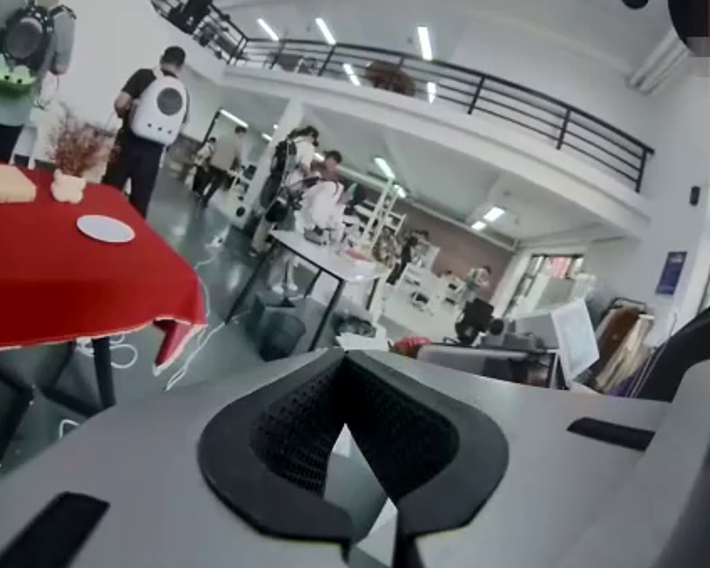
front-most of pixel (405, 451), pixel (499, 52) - pixel (405, 451)
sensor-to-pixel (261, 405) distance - 0.07 meters
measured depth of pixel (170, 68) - 1.10 meters
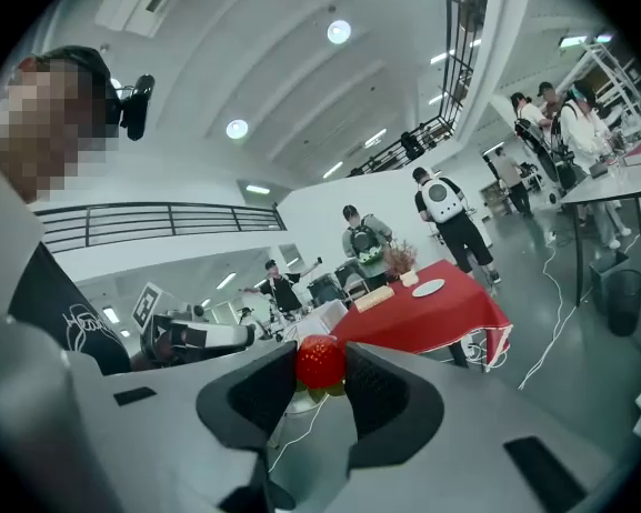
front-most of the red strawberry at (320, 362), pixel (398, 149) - the red strawberry at (320, 362)
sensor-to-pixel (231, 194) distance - 4.19 meters
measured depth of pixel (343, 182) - 4.05 meters
